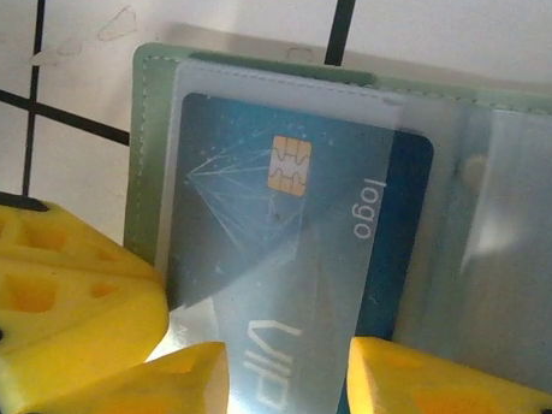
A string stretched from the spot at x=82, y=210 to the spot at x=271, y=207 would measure 0.075 m.
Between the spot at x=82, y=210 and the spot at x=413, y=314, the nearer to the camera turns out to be the spot at x=413, y=314.
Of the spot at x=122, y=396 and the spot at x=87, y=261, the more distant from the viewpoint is the spot at x=87, y=261.
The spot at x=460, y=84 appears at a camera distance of 0.087 m.
